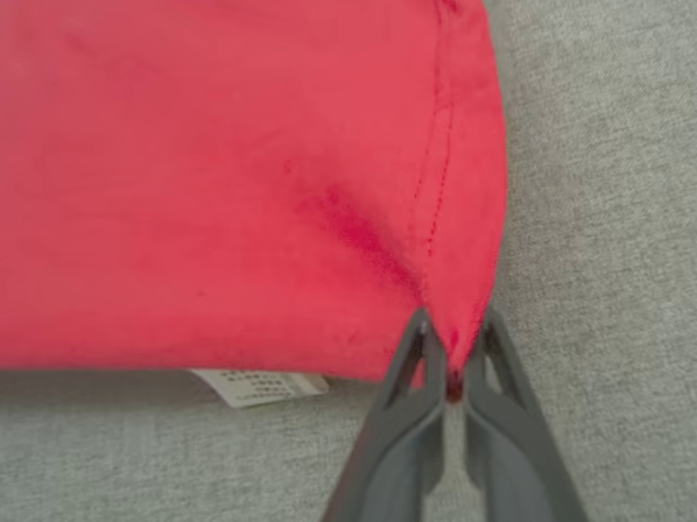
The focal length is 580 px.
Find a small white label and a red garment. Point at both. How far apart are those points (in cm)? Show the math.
Small white label: at (248, 388), depth ~ 14.4 cm
Red garment: at (139, 161), depth ~ 18.7 cm
Difference in the image plane ~ 8.2 cm
Depth difference = 18.7 - 14.4 = 4.3 cm
Total distance = sqrt(difference in the image plane**2 + depth difference**2) = sqrt(8.2**2 + 4.3**2) = 9.3 cm
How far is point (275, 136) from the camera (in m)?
0.170
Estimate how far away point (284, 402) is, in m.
0.144
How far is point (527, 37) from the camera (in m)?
0.177
